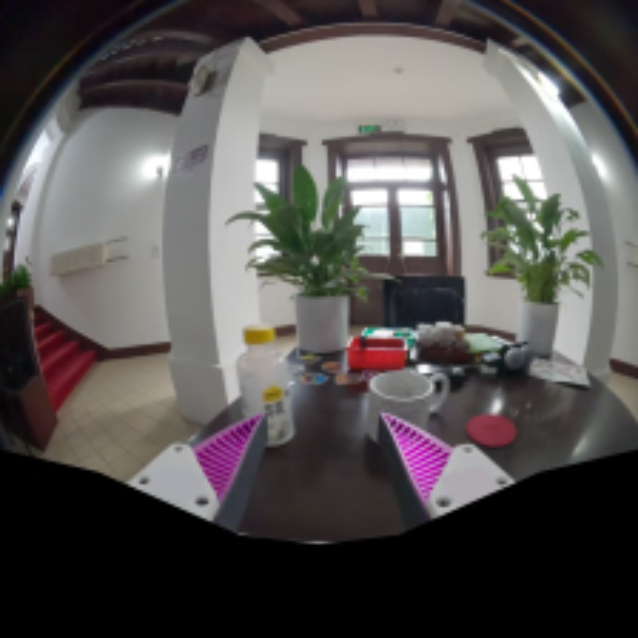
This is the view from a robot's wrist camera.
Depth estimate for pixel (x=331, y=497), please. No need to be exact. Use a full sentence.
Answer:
Relative to the camera, pixel (x=331, y=497) sits at a depth of 9 inches.
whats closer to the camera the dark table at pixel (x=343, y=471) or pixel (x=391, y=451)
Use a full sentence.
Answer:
Between pixel (x=391, y=451) and the dark table at pixel (x=343, y=471), the nearer to the camera turns out to be pixel (x=391, y=451).
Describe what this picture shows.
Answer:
A gripper with two magenta-ribbed fingers reaches over a dark table holding a white mug, bottles with yellow caps, potted plants and assorted small items, in a white-walled room with wood-framed windows.
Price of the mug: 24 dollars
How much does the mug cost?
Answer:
The mug costs 24 dollars.
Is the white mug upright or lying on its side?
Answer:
The white mug is upright.
